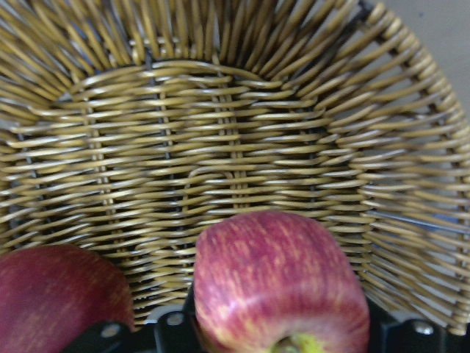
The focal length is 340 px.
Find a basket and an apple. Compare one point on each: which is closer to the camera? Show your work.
Basket: pixel (158, 119), depth ≈ 18.2 cm
Apple: pixel (277, 288), depth ≈ 10.4 cm
Comparison: 10.4 < 18.2
Closer to the camera: apple
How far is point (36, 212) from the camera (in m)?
0.189
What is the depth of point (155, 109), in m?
0.181
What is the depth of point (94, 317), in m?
0.137
